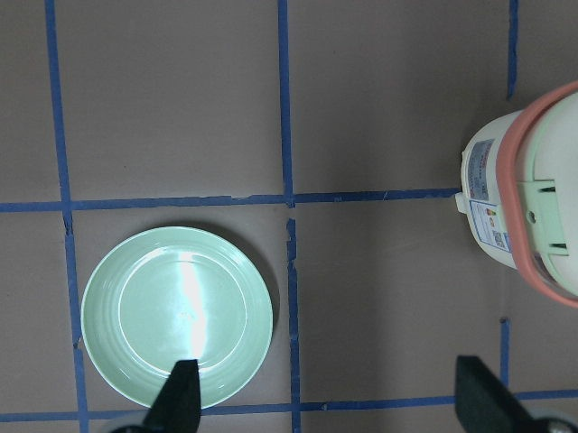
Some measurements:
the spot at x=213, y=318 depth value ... 46.9cm
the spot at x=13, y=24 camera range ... 43.5cm
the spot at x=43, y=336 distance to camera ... 47.0cm
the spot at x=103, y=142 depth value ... 45.0cm
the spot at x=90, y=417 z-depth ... 48.1cm
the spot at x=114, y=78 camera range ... 44.3cm
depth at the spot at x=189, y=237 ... 45.5cm
